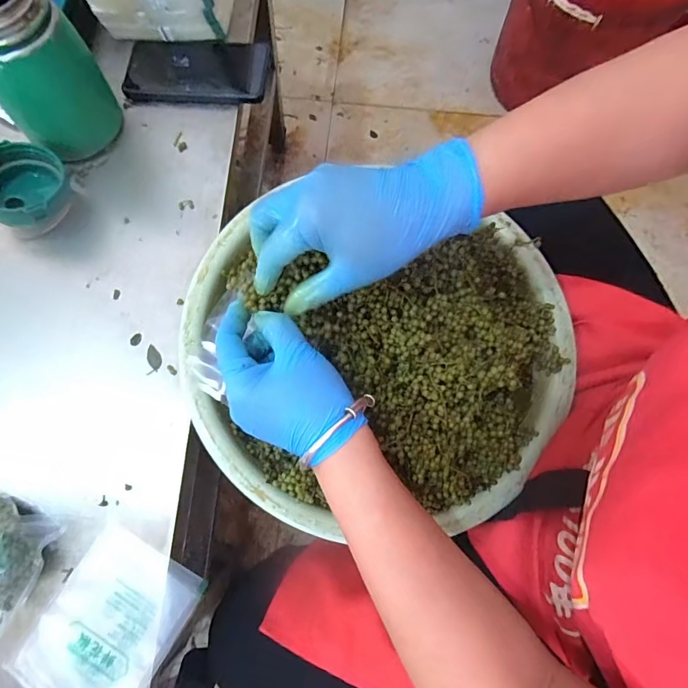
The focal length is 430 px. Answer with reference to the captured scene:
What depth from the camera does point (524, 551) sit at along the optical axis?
358 mm

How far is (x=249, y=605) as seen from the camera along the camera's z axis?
0.459 m

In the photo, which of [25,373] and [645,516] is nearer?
[645,516]

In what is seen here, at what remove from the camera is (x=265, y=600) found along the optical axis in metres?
0.467

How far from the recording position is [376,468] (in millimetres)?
270

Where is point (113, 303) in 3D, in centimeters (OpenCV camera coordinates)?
(-24.2, -4.0, 43.0)

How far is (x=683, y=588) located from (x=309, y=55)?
1.265m

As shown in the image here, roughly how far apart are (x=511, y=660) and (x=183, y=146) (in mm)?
551

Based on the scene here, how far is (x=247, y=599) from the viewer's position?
463 millimetres

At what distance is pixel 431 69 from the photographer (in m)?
1.134

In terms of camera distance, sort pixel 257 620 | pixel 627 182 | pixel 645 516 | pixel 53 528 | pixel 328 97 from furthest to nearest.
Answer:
pixel 328 97 → pixel 257 620 → pixel 53 528 → pixel 627 182 → pixel 645 516

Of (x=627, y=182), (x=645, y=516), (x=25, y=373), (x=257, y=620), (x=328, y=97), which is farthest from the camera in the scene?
(x=328, y=97)

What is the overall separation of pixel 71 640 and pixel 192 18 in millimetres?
656

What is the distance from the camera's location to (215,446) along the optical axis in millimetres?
382

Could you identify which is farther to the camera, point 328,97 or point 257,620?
point 328,97

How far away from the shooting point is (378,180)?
27.6cm

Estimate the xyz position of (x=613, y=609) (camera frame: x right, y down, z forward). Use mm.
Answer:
(135, 136, 218)

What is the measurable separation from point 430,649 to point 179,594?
0.768 ft

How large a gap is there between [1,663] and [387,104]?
1205 millimetres

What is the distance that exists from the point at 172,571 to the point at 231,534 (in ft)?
1.532

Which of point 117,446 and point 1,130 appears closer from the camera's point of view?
point 117,446

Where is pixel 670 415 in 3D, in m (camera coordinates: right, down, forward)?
(0.165, 0.038, 0.231)

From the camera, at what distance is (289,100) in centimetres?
108.0
